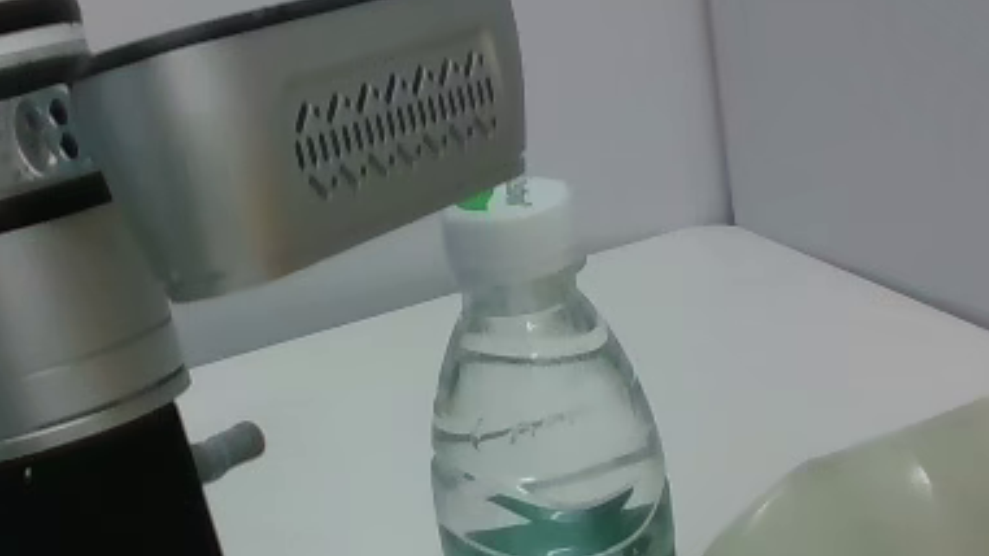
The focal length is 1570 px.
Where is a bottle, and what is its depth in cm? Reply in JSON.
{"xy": [549, 476], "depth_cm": 37.3}
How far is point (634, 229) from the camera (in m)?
0.88
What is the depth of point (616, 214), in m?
0.87
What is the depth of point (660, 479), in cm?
38.8
